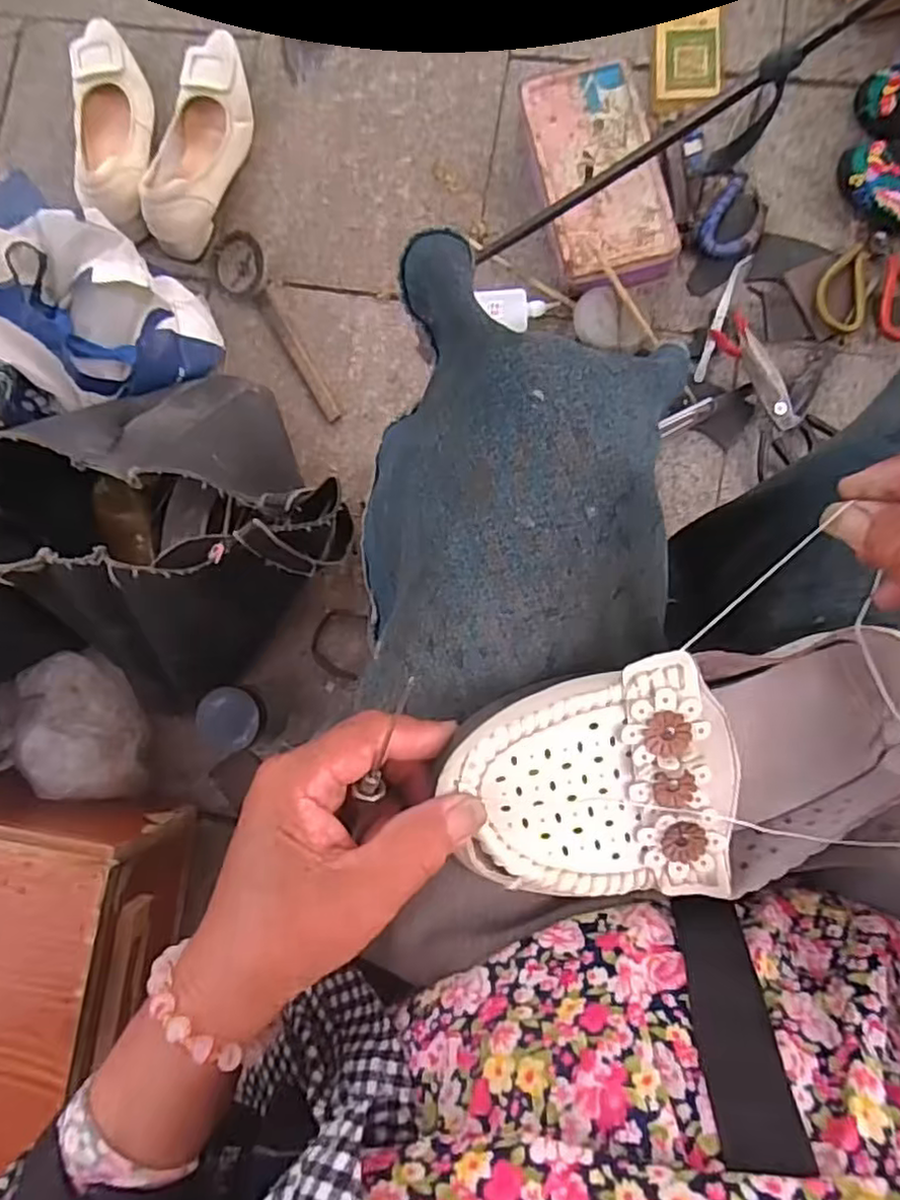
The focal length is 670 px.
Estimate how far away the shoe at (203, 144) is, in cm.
74.2
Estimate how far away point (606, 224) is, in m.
0.691
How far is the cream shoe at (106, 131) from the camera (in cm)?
74.6
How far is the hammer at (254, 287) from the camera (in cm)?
74.1
